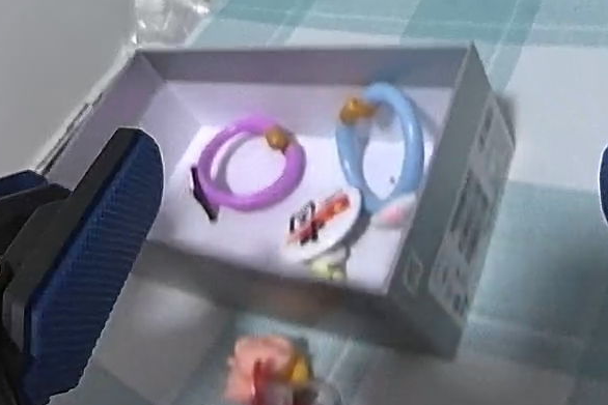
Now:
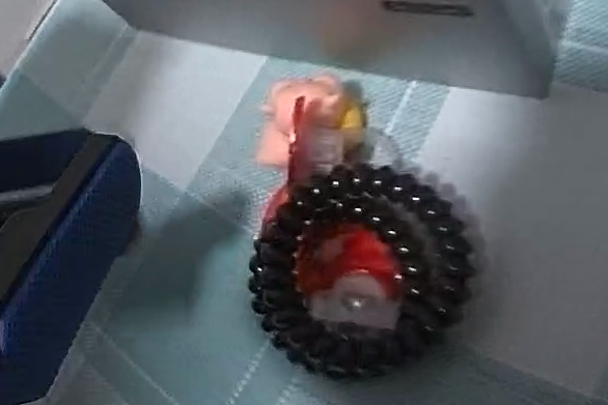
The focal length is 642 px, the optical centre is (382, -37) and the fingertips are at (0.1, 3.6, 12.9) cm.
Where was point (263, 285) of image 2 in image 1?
out of view
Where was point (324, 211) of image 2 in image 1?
out of view
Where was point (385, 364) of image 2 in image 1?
out of view
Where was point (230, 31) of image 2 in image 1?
[202, 291]
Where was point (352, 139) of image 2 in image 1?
[299, 387]
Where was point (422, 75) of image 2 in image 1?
[357, 336]
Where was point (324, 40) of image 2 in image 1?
[279, 306]
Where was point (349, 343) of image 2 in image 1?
out of view
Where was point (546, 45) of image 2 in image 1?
[453, 323]
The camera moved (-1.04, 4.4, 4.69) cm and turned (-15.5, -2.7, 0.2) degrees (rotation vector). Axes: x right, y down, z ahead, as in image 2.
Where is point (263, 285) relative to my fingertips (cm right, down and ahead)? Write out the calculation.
In image 1: out of view, so can't triangulate
Estimated depth ≈ 14.7 cm
Right of the camera ≈ -3.1 cm
Down from the camera ≈ 8.2 cm
From the fingertips = (right, down, depth) - fingertips = (-3.1, 8.2, 14.7) - (0.1, 3.6, 12.9) = (-3.2, 4.6, 1.8) cm
Between the fingers? no
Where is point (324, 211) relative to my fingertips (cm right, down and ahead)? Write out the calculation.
In image 1: out of view, so can't triangulate
Estimated depth ≈ 15.3 cm
Right of the camera ≈ -1.5 cm
Down from the camera ≈ 6.3 cm
From the fingertips = (right, down, depth) - fingertips = (-1.5, 6.3, 15.3) - (0.1, 3.6, 12.9) = (-1.6, 2.7, 2.4) cm
Between the fingers? no
